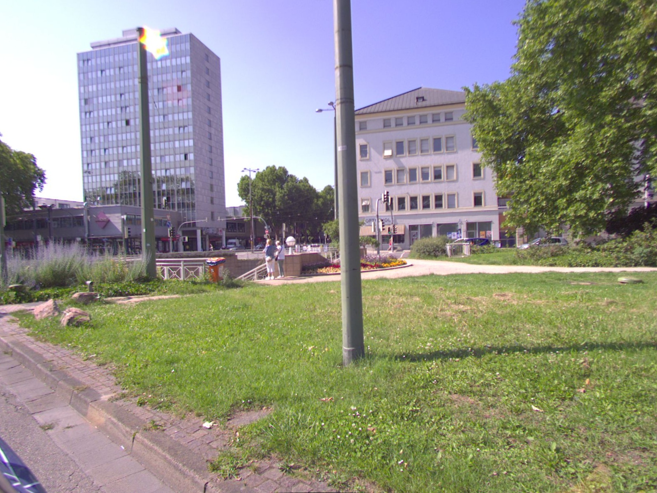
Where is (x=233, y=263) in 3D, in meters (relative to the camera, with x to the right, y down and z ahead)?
(-8.60, 1.45, 36.99)

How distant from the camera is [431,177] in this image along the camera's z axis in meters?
54.4

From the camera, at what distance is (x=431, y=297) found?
22.3ft

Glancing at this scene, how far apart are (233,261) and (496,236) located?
1333 inches

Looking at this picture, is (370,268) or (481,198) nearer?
(370,268)

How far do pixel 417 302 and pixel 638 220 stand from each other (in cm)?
3216

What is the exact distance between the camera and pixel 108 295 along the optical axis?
37.3 feet

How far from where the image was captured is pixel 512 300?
6.28m

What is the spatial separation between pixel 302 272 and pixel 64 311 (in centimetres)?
1100

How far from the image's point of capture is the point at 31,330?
707 centimetres

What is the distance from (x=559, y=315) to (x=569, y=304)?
2.93ft

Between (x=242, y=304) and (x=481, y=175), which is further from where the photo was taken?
(x=481, y=175)

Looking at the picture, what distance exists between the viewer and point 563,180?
20.3m

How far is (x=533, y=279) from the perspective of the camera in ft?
36.4

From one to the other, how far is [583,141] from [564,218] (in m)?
3.56

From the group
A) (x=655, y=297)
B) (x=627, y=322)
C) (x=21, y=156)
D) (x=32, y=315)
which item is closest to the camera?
(x=627, y=322)

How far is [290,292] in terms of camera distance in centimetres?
865

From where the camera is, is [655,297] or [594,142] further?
[594,142]

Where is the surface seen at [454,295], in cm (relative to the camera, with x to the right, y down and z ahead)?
(207, 78, 678)

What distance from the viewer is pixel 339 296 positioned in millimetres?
7394

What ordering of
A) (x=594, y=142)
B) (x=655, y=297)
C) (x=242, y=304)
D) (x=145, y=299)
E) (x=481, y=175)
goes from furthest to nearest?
(x=481, y=175) > (x=594, y=142) > (x=145, y=299) > (x=242, y=304) > (x=655, y=297)

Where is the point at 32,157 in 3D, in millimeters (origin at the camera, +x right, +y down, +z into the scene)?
(-55114, -16075, 75658)

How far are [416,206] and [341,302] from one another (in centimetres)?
5051
